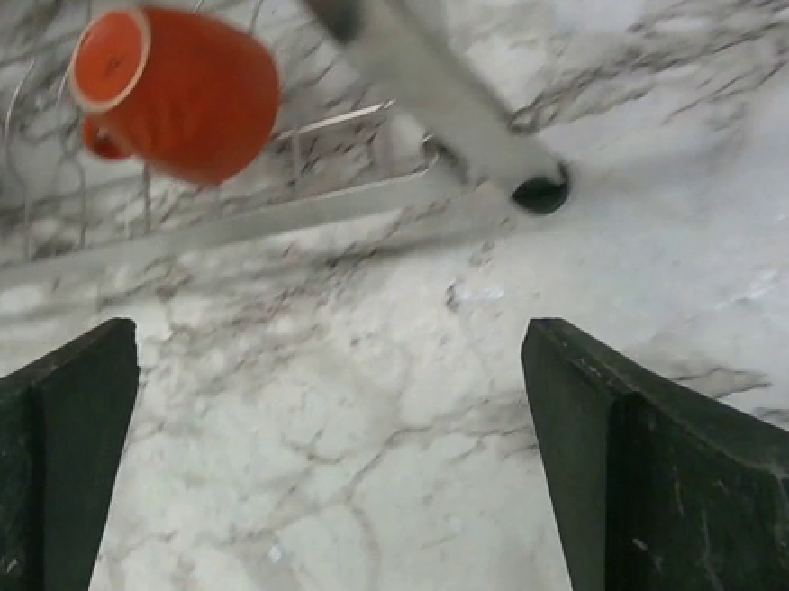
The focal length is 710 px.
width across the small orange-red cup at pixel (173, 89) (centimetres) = 7
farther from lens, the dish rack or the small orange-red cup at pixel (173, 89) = dish rack
